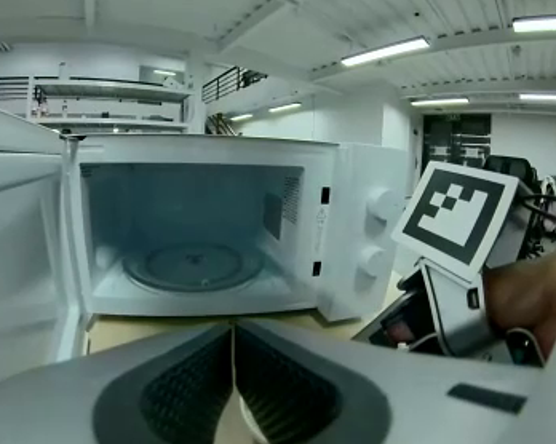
Depth ordering question: the surface at (353, 40) in front of the surface at (111, 186) relative to the camera? -> No
Depth ordering question: the surface at (210, 21) in front of the surface at (141, 235) relative to the camera? -> No
Depth ordering question: the surface at (45, 273) in front of the surface at (142, 75) relative to the camera? -> Yes
How far away does the surface at (69, 160) sit from the point where this was shot? No need to be exact. Use a full sentence. -> The distance between the lens and the surface at (69, 160) is 21 cm.
Between the surface at (142, 75) and the surface at (69, 160), what's the distance? No need to be exact. Use a full sentence. -> The distance from the surface at (142, 75) to the surface at (69, 160) is 464 cm.
